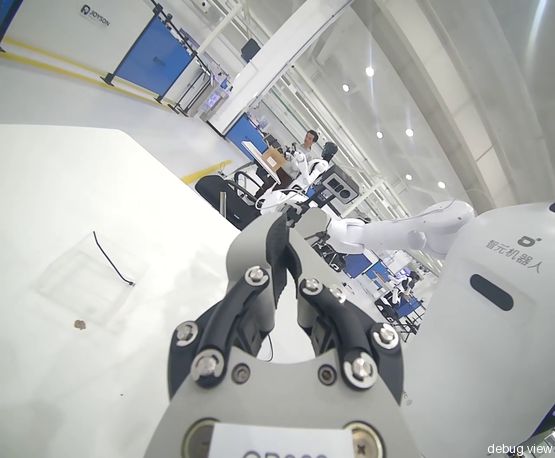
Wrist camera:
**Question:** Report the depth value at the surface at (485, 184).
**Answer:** That's 3.66 m.

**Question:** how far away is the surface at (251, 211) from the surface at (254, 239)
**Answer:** Estimated: 1.48 m.

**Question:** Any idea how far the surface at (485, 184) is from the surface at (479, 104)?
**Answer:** Looks like 1.52 m.

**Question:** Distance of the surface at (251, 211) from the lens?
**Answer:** Looks like 1.56 m.

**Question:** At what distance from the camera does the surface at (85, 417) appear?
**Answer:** Somewhere near 0.18 m.

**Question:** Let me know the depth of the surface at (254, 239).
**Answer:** Depth: 0.10 m.

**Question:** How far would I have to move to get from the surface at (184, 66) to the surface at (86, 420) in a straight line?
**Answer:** ~4.79 m

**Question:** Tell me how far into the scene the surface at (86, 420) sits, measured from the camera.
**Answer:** The camera is 0.18 m from the surface at (86, 420).

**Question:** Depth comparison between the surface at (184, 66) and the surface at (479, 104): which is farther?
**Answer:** It's the surface at (184, 66).

